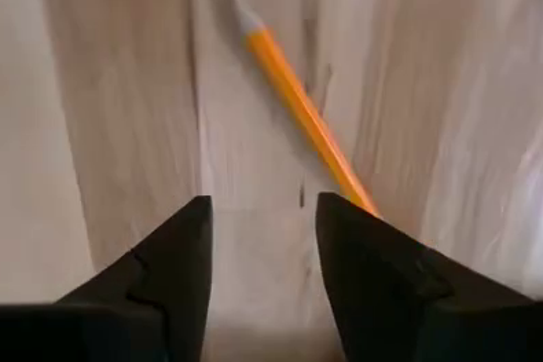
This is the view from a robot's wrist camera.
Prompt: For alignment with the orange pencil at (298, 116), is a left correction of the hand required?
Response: no

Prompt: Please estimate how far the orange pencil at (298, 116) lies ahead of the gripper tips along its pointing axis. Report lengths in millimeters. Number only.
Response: 44

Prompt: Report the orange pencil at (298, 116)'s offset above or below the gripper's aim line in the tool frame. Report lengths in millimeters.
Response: 10 up

